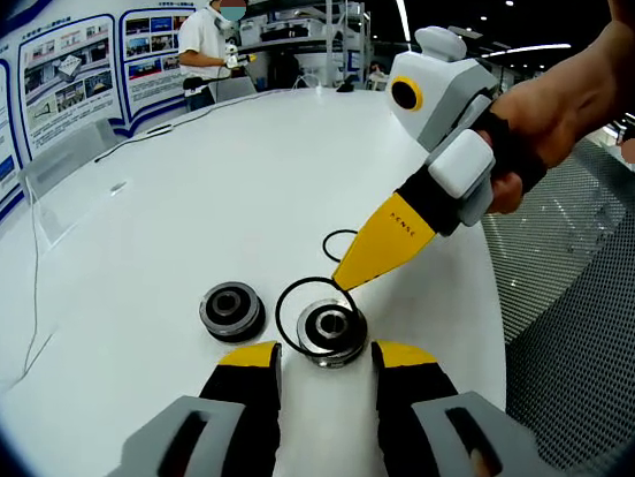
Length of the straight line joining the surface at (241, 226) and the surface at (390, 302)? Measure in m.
roughly 0.164 m
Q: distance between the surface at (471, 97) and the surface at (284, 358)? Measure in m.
~0.197 m
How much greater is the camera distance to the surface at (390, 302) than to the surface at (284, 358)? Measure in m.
I'd say 0.030 m.
